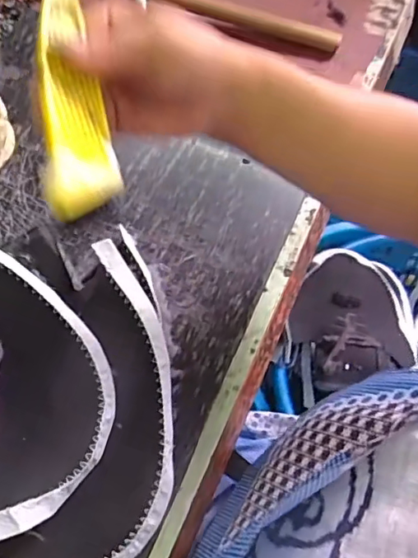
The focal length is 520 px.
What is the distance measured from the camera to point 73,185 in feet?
0.786

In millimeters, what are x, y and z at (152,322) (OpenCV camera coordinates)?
(-46, 34, 386)

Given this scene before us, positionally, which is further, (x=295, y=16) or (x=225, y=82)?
(x=295, y=16)

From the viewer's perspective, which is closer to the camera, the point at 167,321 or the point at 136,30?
the point at 136,30

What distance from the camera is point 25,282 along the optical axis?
36.6 cm

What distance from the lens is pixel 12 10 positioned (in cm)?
58.9

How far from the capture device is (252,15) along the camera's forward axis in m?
0.613

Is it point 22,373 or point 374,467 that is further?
point 22,373

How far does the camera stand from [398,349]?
32.55 inches

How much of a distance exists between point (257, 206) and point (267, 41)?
0.232 metres

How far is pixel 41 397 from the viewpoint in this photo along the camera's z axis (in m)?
0.336

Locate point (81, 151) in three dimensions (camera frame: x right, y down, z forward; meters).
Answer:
(-0.065, -0.062, 0.252)

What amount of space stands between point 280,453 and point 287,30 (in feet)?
1.616

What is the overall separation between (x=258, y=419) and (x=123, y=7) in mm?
407

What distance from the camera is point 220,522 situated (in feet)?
1.146

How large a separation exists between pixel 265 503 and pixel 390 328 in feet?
1.996

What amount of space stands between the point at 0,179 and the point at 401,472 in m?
0.399

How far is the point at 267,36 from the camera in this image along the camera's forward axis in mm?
621

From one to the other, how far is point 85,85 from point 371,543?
25.7cm

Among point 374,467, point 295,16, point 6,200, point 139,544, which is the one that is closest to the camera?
point 374,467

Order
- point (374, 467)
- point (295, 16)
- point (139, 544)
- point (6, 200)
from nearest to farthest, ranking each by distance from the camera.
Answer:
point (374, 467) → point (139, 544) → point (6, 200) → point (295, 16)

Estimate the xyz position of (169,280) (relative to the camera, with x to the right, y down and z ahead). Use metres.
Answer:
(-0.039, 0.003, 0.447)

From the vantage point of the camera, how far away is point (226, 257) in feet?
1.548
